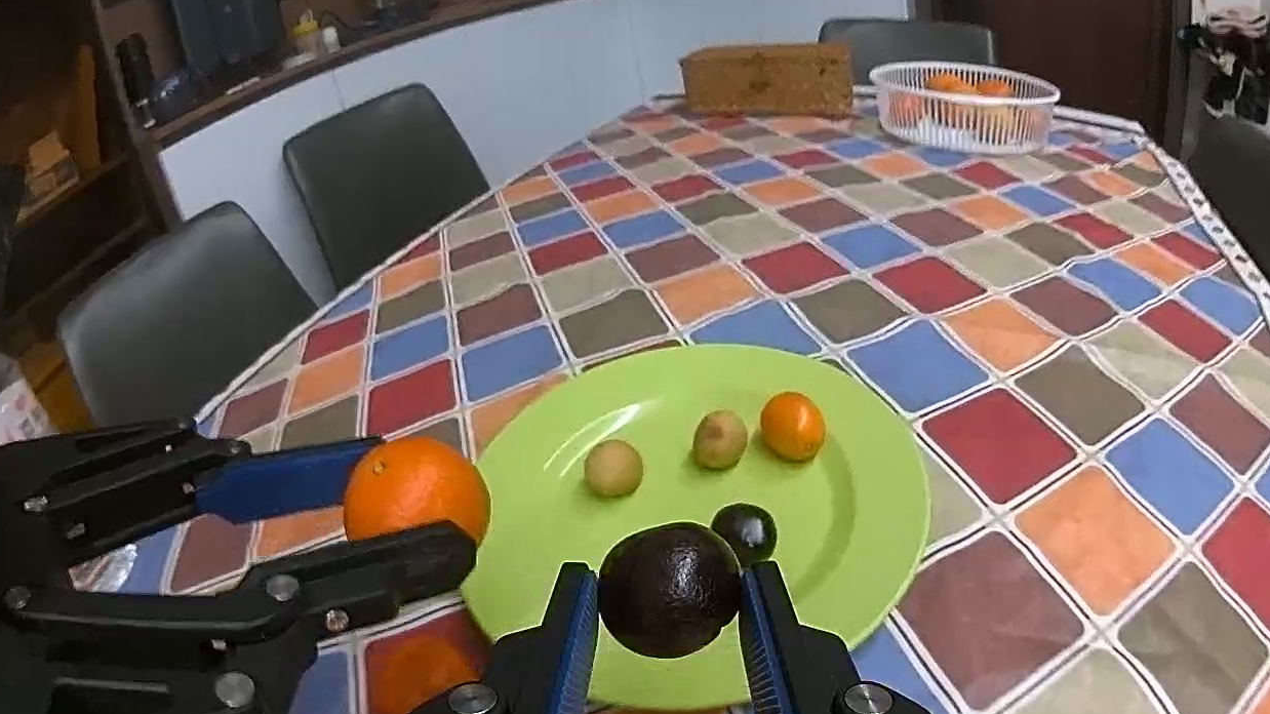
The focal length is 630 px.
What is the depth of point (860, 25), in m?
1.048
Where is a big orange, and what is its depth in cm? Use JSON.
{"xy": [404, 482], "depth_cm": 14.3}
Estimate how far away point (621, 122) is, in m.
0.952
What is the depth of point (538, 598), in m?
0.254
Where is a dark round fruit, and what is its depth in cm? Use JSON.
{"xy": [667, 589], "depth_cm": 10.9}
